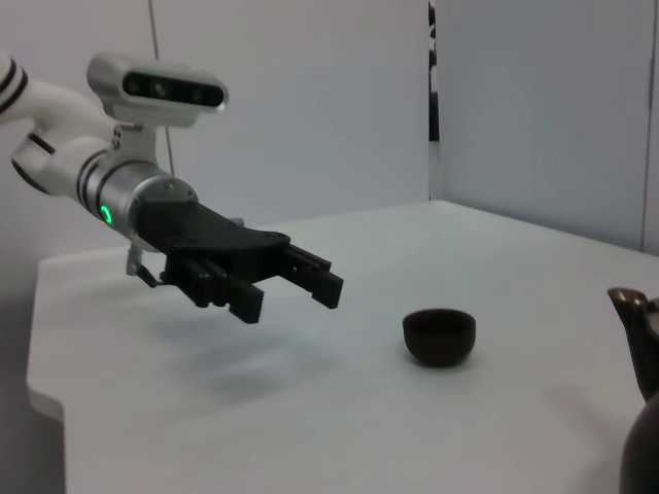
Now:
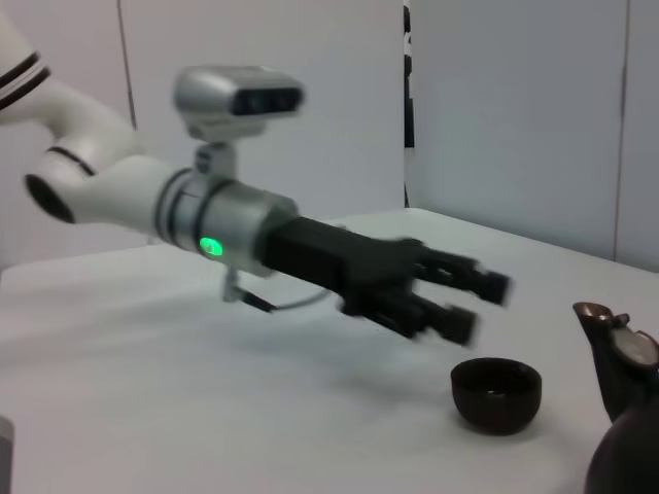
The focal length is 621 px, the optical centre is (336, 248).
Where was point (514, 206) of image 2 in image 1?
[540, 199]
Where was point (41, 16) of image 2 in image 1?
[77, 16]
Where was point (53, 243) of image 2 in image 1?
[88, 236]
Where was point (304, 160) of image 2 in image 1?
[330, 154]
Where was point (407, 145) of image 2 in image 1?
[431, 139]
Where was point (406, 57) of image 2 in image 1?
[430, 52]
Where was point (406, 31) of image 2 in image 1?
[430, 24]
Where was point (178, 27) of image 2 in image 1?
[208, 25]
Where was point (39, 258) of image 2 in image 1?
[76, 251]
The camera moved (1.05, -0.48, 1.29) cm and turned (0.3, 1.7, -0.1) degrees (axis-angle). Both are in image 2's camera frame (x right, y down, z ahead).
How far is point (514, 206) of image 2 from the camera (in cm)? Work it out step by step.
Match in image 1: (540, 199)
Lens distortion: small
Corrected for the turn = (540, 199) rotated by (-0.3, -1.7, 0.1) degrees = (520, 203)
Disparity in x = 520 - 514 = 6 px, too small to triangulate
Estimated depth ≈ 80.3 cm
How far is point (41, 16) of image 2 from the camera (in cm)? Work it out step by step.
Match in image 1: (77, 16)
Lens distortion: small
Corrected for the turn = (77, 16) rotated by (-0.3, -1.7, 0.1) degrees = (56, 16)
Disparity in x = 56 - 41 = 15 px
Pixels from centre = 56 - 336 = -280 px
Depth = (focal length * move right - pixels from centre * move ahead) / disparity = (621 * 1.05 - (-280) * 1.29) / 15 = (652.05 - (-361.2)) / 15 = 1013.25 / 15 = 67.5 cm
